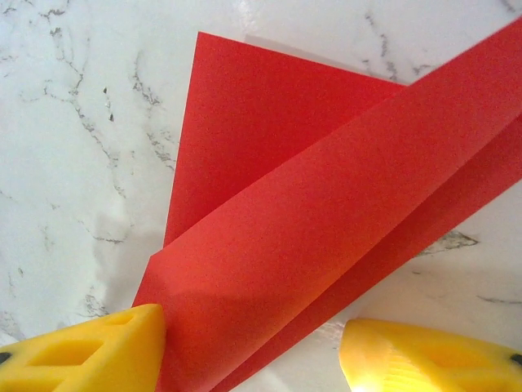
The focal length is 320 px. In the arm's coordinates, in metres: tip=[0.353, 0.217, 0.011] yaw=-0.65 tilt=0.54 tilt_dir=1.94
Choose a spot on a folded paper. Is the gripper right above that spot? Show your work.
Folded paper: at (326, 212)
Going straight down, the gripper lands at: (263, 322)
Offset right in the picture ≈ 0.019 m
Offset up in the picture ≈ 0.035 m
Picture right, in the arm's axes = (cos(yaw), sin(yaw)) = (cos(-0.65), sin(-0.65)) = (0.796, -0.605)
Picture up, in the arm's axes = (-sin(yaw), cos(yaw)) = (0.605, 0.796)
Move = offset right × picture right + offset up × picture up = 0.019 × (0.796, -0.605) + 0.035 × (0.605, 0.796) = (0.036, 0.016) m
Target = tip + move = (0.353, 0.217) + (0.036, 0.016) = (0.389, 0.233) m
Length of the move = √(0.036² + 0.016²) = 0.039 m
Lined up (within 0.02 m)? 0.039 ≥ 0.02, so no
